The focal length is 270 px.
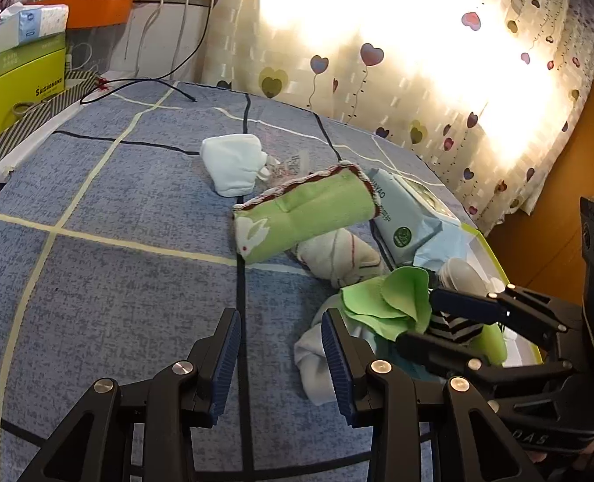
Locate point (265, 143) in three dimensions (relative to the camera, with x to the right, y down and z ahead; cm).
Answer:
(-4.5, -14.7, 38.4)

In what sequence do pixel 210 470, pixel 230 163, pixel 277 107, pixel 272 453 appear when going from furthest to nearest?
pixel 277 107 > pixel 230 163 > pixel 272 453 > pixel 210 470

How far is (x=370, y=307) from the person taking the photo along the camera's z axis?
0.17m

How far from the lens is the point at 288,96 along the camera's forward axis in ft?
1.85

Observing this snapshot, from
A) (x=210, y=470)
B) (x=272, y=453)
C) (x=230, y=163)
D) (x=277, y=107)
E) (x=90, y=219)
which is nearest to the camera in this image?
(x=210, y=470)

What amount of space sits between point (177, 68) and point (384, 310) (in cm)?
62.6

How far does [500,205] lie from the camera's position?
0.88 m

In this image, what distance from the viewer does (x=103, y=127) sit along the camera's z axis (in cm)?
26.9

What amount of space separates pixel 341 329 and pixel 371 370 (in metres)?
0.03

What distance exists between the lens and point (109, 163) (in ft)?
0.76

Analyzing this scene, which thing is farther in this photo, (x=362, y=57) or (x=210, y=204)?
(x=362, y=57)

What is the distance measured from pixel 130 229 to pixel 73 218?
59 mm

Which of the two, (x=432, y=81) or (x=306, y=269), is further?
(x=432, y=81)

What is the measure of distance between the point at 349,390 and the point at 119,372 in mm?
134

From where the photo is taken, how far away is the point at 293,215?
19.9 centimetres

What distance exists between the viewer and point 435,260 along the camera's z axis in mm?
266

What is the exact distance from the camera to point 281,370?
0.539ft

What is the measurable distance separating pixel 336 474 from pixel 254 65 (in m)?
0.69

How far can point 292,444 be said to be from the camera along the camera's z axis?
0.13m

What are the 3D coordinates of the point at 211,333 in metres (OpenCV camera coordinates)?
(-0.056, 0.061, 0.165)

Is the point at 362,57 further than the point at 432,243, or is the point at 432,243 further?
the point at 362,57

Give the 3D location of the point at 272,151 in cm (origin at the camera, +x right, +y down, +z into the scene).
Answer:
(-3.4, -12.7, 36.8)

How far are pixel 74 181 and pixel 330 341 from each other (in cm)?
27.1
